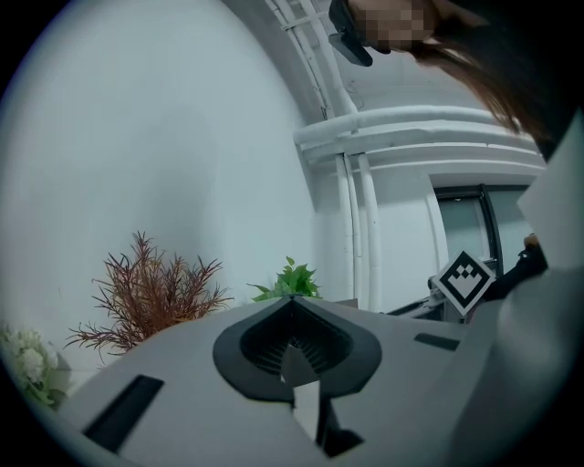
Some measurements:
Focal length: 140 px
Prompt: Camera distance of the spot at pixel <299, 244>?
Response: 92.6 cm

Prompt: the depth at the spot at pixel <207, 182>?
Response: 35.4 cm

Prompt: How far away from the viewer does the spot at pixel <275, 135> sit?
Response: 73.0 cm

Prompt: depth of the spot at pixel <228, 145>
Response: 42.3 cm

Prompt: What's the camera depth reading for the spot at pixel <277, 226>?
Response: 69.4 cm

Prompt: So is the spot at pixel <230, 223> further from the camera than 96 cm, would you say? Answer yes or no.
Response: no

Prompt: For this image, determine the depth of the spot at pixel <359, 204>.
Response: 106.3 cm

